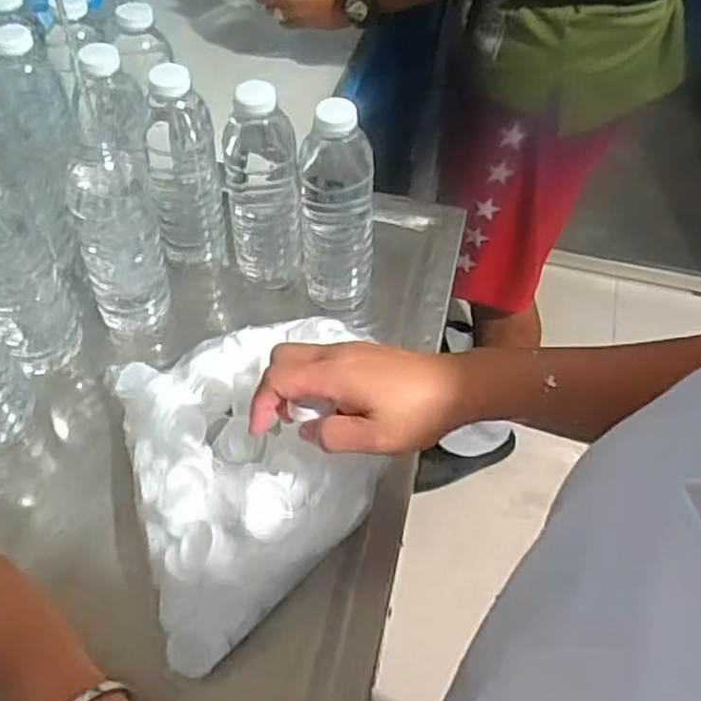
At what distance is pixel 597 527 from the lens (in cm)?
30.9

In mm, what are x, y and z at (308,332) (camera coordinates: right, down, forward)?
(-33, -20, 546)

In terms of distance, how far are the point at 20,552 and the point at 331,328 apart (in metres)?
0.27

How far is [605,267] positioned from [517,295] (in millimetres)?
830

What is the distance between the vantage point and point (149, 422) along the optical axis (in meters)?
0.54

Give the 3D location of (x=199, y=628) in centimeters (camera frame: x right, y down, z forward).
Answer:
(-9.6, 17.0, 47.3)

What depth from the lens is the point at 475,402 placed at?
422mm

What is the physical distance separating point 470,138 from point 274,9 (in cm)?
30.9

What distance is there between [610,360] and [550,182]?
0.58 metres

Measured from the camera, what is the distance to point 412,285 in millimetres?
669

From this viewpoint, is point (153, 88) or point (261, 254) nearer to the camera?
point (153, 88)

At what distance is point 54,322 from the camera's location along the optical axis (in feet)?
1.91

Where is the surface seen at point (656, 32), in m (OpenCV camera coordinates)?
(0.367, -0.387, 0.798)

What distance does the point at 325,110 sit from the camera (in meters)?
0.49

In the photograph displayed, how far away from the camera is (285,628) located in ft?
1.66

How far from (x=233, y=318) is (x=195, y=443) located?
148 mm

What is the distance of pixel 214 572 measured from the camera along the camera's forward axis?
0.46 meters

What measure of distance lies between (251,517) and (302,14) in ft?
2.13

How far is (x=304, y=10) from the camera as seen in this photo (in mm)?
827
